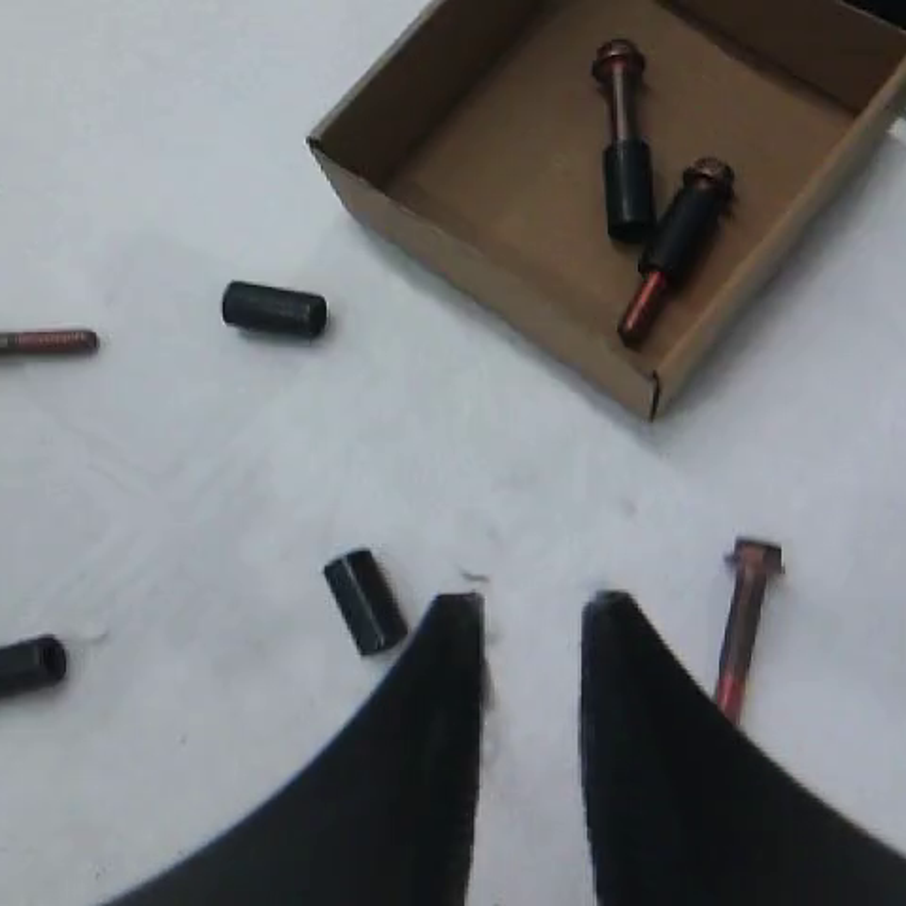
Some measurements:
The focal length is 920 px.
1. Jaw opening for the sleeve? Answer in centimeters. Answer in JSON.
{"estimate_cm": 1.7}
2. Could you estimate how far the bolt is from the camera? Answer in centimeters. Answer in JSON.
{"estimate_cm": 29.0}
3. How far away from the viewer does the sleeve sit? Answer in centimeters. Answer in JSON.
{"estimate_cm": 29.3}
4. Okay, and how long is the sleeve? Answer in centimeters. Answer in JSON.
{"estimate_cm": 3.4}
